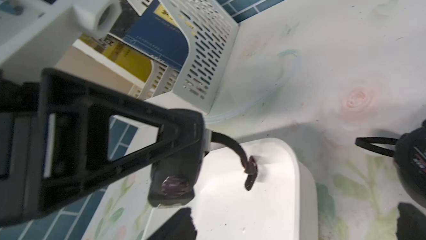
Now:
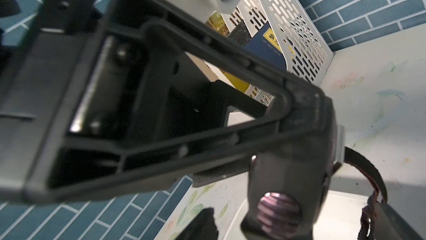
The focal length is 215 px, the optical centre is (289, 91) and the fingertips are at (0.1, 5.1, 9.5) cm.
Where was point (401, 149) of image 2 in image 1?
[298, 97]
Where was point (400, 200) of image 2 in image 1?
[298, 136]
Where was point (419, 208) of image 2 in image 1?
[311, 137]
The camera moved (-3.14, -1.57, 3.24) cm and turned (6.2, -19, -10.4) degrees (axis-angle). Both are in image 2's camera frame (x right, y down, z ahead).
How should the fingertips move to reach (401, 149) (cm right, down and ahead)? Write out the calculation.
Match in image 1: (298, 97)
Lens distortion: small
With the camera's turn undone = (298, 97) rotated by (-6.2, 19, 10.4) degrees = (370, 130)
Shift in x = 370 - 401 = -31 px
Pixels from centre = 370 - 289 = 81 px
Depth = (focal length * move right - pixels from centre * move ahead) / shift = (215 * (-3.14) - 81 * 3.24) / (-31) = (-675.1 - 262.44) / (-31) = -937.54 / (-31) = 30.2 cm
Right of the camera ~ 15.6 cm
Down from the camera ~ 7.6 cm
Offset = (right, down, depth) - fingertips = (15.6, 7.6, 30.2) - (0.1, 5.1, 9.5) = (15.5, 2.5, 20.7) cm
Between the fingers? no
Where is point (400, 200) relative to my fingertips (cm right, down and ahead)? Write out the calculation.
Match in image 1: (298, 136)
Lens distortion: small
With the camera's turn undone = (298, 136) rotated by (-6.2, 19, 10.4) degrees = (363, 173)
Shift in x = 363 - 400 = -37 px
Pixels from centre = 363 - 289 = 74 px
Depth = (focal length * move right - pixels from centre * move ahead) / shift = (215 * (-3.14) - 74 * 3.24) / (-37) = (-675.1 - 239.76) / (-37) = -914.86 / (-37) = 24.7 cm
Right of the camera ~ 12.7 cm
Down from the camera ~ 11.6 cm
Offset = (right, down, depth) - fingertips = (12.7, 11.6, 24.7) - (0.1, 5.1, 9.5) = (12.6, 6.5, 15.2) cm
Between the fingers? no
